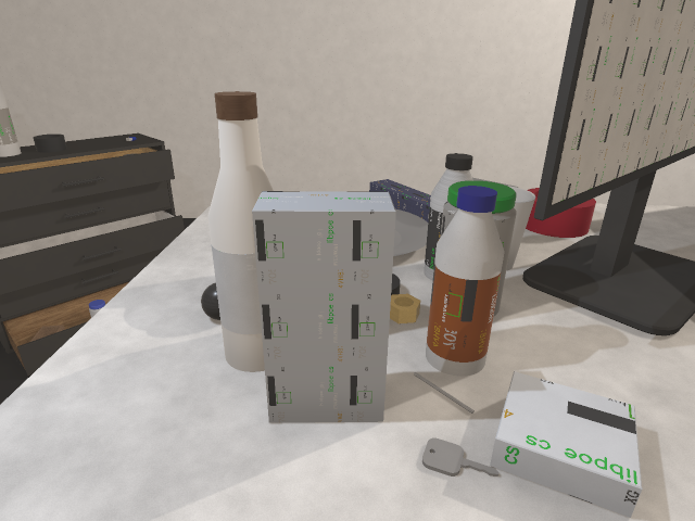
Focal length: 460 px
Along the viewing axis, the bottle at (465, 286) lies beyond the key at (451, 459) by 4.9 cm.
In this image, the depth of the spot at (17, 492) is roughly 29.9 cm.
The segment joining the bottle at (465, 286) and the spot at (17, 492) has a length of 34.2 cm.
